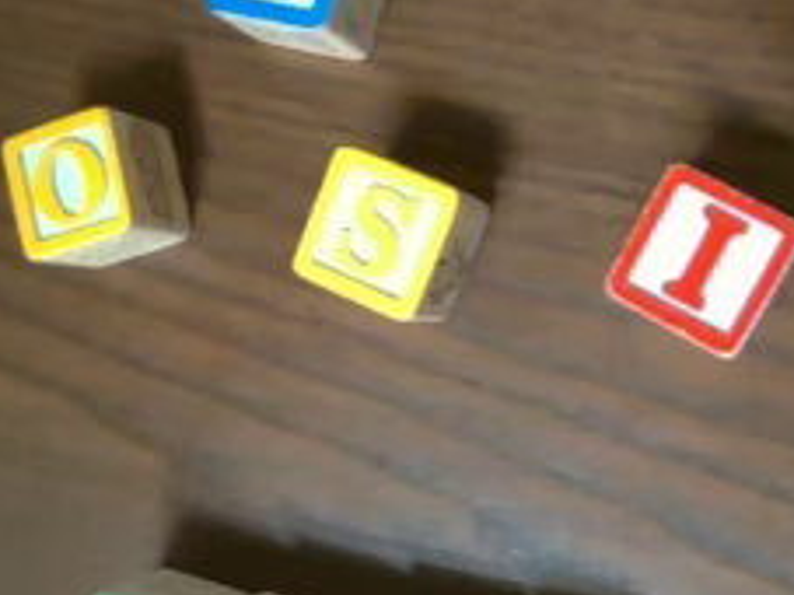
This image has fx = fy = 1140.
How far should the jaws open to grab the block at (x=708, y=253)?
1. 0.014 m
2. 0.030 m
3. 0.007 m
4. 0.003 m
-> 2
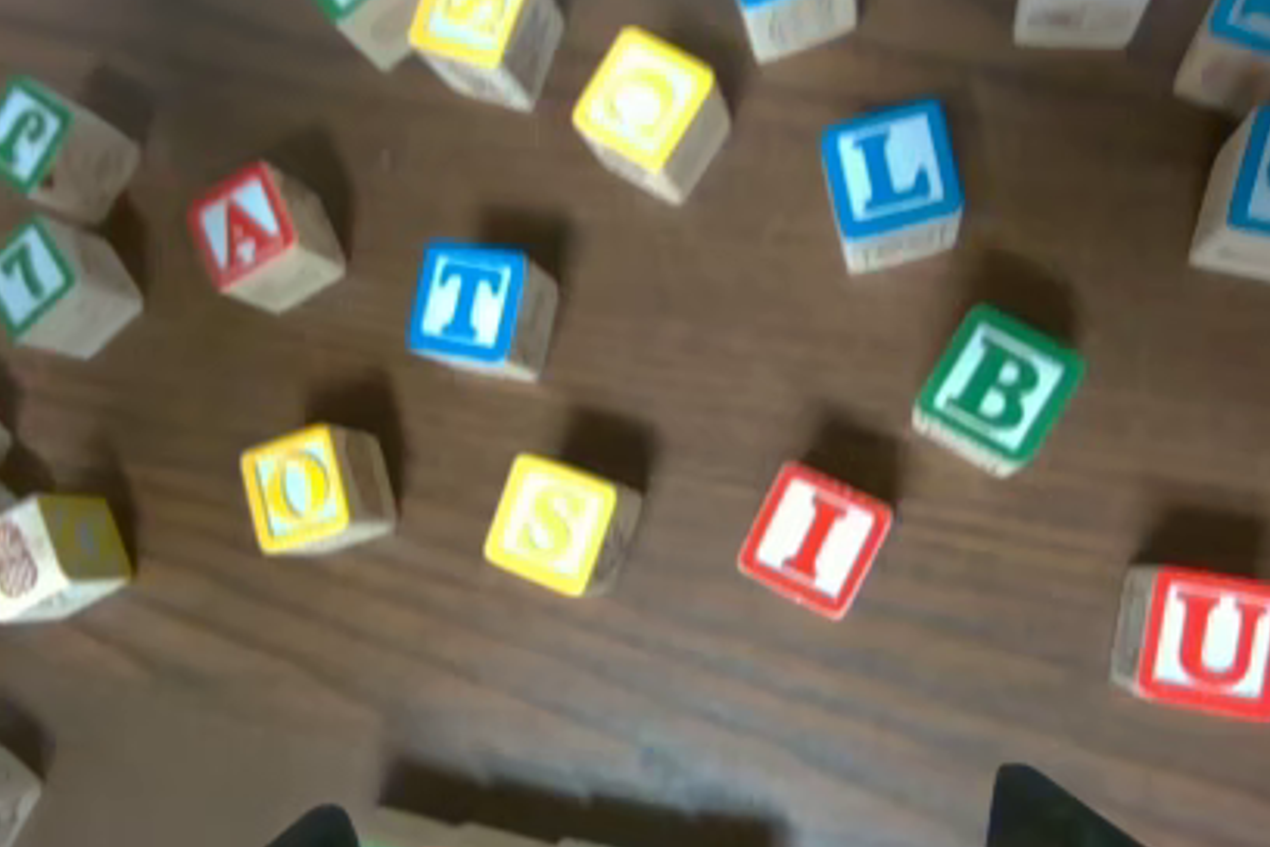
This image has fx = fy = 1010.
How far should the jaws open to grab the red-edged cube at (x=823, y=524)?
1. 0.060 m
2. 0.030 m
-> 2
